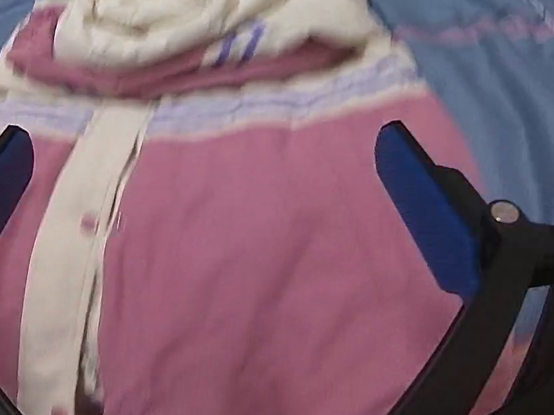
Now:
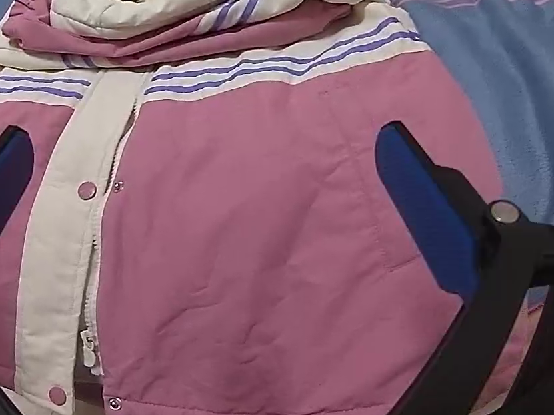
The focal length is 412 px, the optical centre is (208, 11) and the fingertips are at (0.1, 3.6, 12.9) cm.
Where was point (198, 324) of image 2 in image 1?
[196, 356]
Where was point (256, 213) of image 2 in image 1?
[254, 254]
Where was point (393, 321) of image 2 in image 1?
[386, 354]
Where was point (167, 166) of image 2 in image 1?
[167, 206]
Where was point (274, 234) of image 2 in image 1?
[271, 274]
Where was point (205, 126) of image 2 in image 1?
[206, 168]
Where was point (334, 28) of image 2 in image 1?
[335, 66]
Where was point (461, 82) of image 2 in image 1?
[459, 122]
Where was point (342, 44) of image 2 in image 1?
[342, 83]
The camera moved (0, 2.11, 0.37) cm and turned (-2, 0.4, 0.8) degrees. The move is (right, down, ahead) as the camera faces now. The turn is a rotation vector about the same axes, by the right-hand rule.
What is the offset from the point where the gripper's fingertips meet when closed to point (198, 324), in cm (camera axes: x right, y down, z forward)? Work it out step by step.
Same point in image 1: (196, 356)
Lens distortion: too large to triangulate
Depth ≈ 18.5 cm
Right of the camera ≈ -0.6 cm
Down from the camera ≈ 17.9 cm
From the fingertips = (right, down, depth) - fingertips = (-0.6, 17.9, 18.5) - (0.1, 3.6, 12.9) = (-0.7, 14.3, 5.6) cm
Would closing now pinch that exact spot? no
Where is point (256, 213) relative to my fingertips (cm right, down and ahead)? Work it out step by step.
Same point in image 1: (254, 254)
Lens distortion: too large to triangulate
Depth ≈ 22.2 cm
Right of the camera ≈ 2.9 cm
Down from the camera ≈ 12.0 cm
From the fingertips = (right, down, depth) - fingertips = (2.9, 12.0, 22.2) - (0.1, 3.6, 12.9) = (2.8, 8.4, 9.3) cm
Would closing now pinch that exact spot? no
